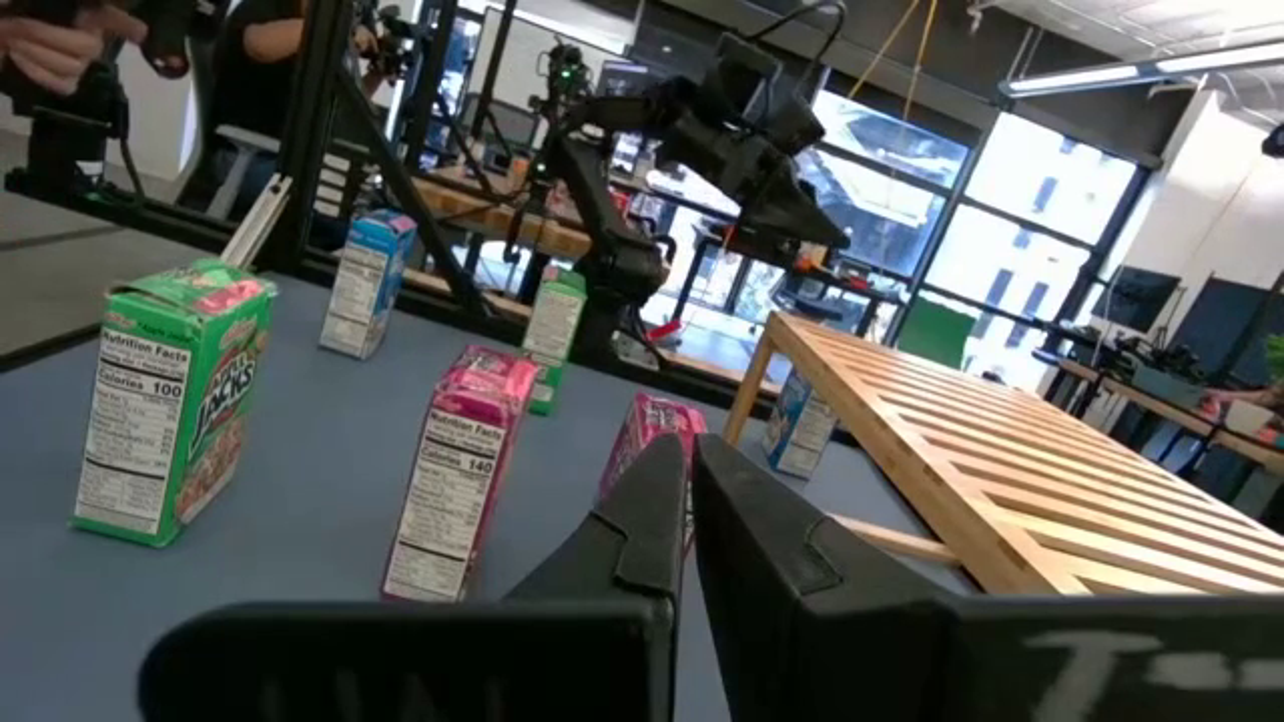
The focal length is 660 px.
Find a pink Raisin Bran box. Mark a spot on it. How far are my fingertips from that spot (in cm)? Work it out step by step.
Where the fingertips would meet: pixel (698, 478), depth ≈ 10.9 cm
Pink Raisin Bran box: pixel (484, 388), depth ≈ 30.0 cm
Forward = object depth - fingertip depth = 30.0 - 10.9 = 19.1 cm
Right of the fingertips ≈ -7.9 cm
Down from the fingertips ≈ -0.9 cm
Total distance = √(forward² + right² + down²) = √(19.1² + (-7.9)² + (-0.9)²) = 20.7 cm
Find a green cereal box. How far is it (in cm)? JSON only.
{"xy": [189, 317], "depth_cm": 27.2}
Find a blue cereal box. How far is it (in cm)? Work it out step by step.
Position in the image: (382, 237)
Edge pixels: (346, 354), (388, 212)
Size in the image = √((388 - 346)² + (354 - 212)²) = 148 px
Real size ≈ 12.9 cm
Distance = focal length × real size / size in the image = 660 × 12.9 / 148 = 57.5 cm
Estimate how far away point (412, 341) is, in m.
0.66
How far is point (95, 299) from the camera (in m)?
0.53
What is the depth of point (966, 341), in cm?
461.8
